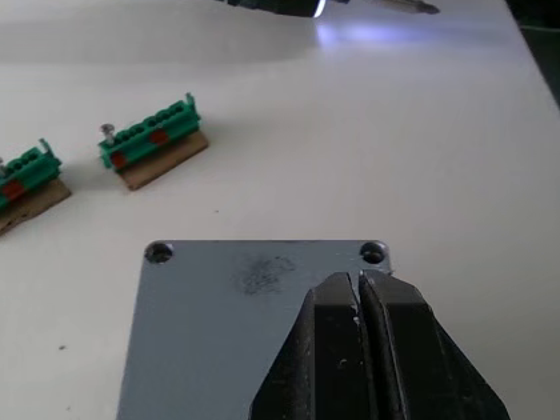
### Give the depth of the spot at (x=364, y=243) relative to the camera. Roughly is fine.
15 centimetres

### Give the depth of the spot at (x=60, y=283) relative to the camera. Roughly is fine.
21 centimetres

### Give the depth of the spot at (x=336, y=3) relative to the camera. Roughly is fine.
32 centimetres

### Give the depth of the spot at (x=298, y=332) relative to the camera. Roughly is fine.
7 centimetres

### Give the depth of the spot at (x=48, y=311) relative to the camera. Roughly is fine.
21 centimetres

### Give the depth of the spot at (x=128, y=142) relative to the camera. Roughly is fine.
24 centimetres

